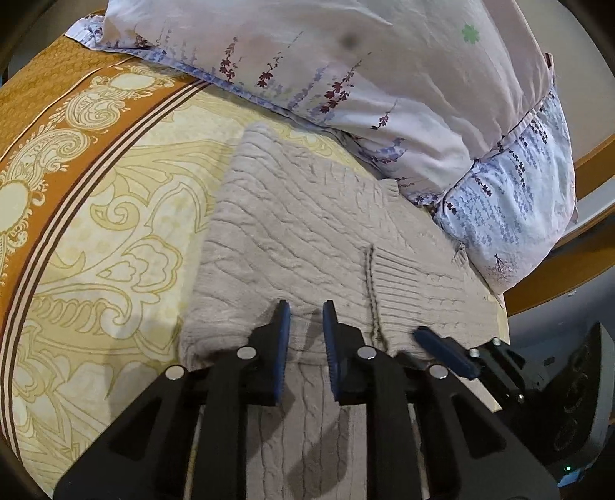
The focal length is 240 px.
Find the distance between point (423, 186) and point (368, 121). I need it in centimeters.
Around 11.7 cm
Of the two, point (264, 362) and point (423, 186), which one is farther back?
Point (423, 186)
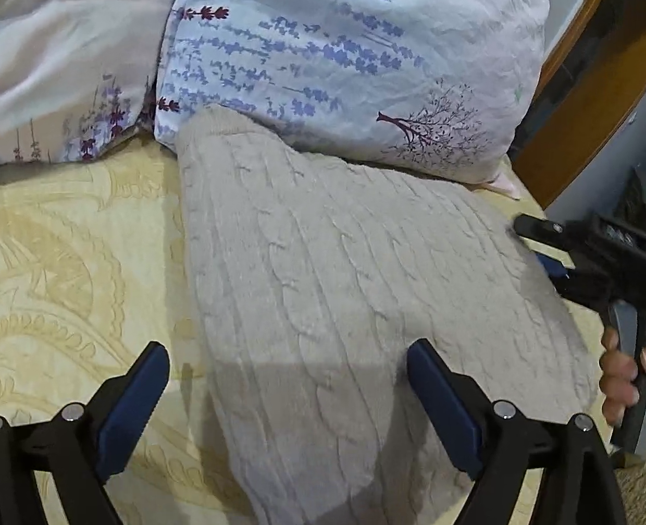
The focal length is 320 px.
Find the distance between point (269, 163) and point (384, 23). I need it in centimeters.
Around 12.6 cm
Of the two, point (462, 442) and point (303, 282), which one is farther back?
Point (303, 282)
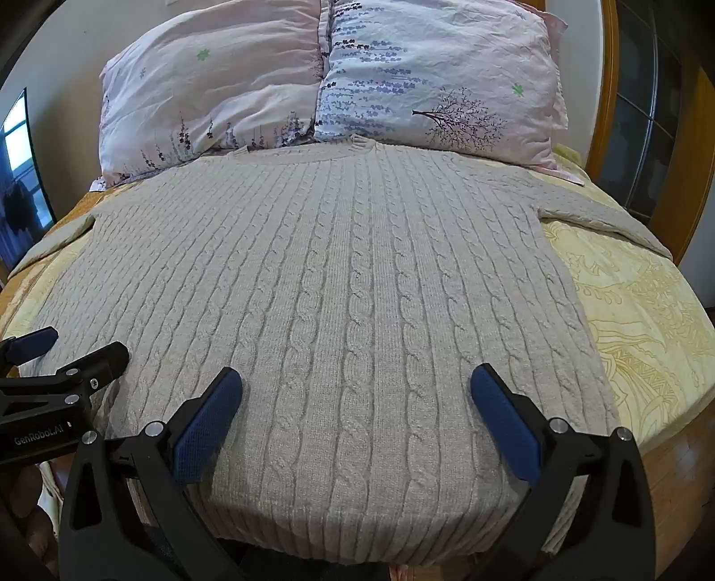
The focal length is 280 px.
Find the distance between point (169, 213) and point (372, 118). I need it in centimeters.
Around 28.8 cm
Of the two, point (210, 258) and point (447, 462), which one is farther back?
Point (210, 258)
